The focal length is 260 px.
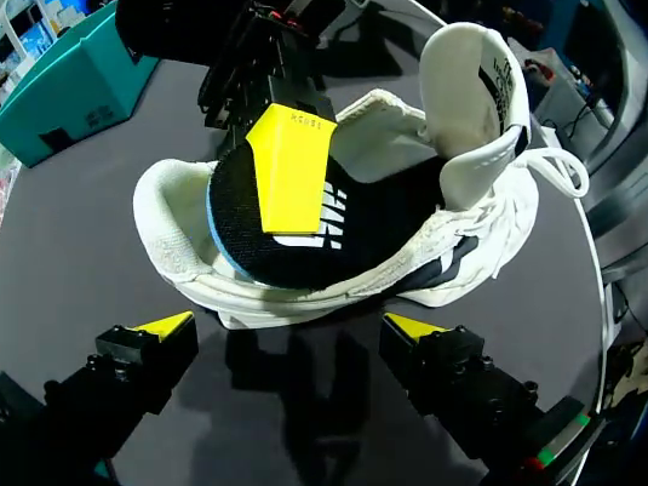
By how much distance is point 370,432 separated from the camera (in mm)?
151

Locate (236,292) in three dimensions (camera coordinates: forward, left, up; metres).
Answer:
(0.105, 0.037, -0.022)

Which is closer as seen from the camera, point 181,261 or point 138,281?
point 181,261

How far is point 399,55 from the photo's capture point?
0.302 m

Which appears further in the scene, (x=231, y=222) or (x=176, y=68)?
(x=176, y=68)

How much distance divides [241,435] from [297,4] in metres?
0.265

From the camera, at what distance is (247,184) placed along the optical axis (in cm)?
7.8

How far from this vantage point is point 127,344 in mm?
59

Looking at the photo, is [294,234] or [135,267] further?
[135,267]

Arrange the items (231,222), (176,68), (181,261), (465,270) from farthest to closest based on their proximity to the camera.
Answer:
(176,68), (465,270), (181,261), (231,222)

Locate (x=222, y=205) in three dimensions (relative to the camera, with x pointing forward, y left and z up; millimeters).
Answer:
(73, 31, 11)

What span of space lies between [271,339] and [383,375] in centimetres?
8.6

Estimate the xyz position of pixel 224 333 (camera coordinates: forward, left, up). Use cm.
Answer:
(17.2, 7.2, -6.9)

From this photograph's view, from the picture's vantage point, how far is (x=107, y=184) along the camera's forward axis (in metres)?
0.209

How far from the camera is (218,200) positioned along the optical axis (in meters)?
0.073

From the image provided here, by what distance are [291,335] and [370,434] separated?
0.332ft

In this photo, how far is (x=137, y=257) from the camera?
0.186 m

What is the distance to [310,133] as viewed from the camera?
0.254ft

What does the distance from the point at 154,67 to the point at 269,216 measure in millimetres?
435

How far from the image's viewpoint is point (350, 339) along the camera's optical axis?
0.175 metres

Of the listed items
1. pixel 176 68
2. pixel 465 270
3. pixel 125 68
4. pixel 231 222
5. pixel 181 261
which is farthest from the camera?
pixel 176 68

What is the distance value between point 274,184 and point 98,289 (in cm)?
23.0
